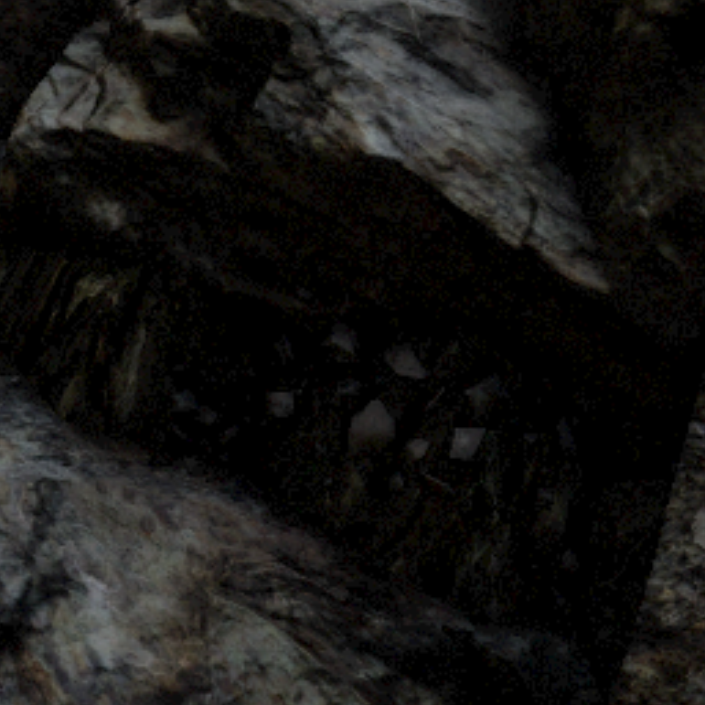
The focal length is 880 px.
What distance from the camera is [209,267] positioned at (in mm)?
3781

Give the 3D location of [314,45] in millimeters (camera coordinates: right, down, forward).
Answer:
(-187, -1091, 3546)

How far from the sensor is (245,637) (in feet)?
9.53

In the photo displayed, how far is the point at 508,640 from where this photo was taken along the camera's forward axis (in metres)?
3.30

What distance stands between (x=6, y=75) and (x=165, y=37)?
134cm

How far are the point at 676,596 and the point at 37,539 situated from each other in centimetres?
211

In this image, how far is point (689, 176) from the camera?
3.03 metres

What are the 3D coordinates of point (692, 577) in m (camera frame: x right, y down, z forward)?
(1.04, 0.74, 3.00)

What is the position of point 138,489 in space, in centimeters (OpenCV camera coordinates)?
(-84, 54, 332)

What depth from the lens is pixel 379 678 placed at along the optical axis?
9.97 feet

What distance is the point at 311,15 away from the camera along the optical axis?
3598mm

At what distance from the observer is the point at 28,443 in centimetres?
338

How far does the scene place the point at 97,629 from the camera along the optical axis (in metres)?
2.74

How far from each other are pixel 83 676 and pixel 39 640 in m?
0.19

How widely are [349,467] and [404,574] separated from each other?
0.47 meters

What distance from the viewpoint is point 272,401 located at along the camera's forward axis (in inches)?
139
